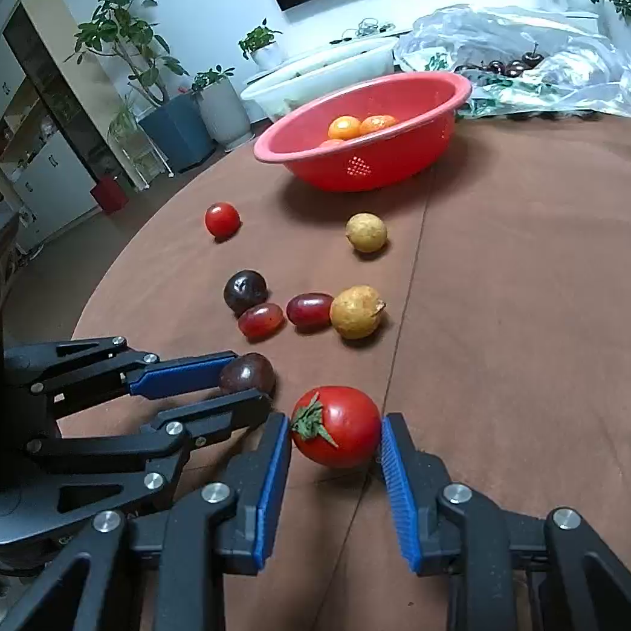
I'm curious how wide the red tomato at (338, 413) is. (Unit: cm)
2.8 cm
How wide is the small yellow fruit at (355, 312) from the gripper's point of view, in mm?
26 mm
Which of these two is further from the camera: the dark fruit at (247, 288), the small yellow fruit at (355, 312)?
The dark fruit
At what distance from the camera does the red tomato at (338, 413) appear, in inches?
4.4 in
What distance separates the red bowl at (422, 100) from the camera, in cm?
31.0 cm
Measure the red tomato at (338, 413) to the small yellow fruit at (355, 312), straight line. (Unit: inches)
2.9 in
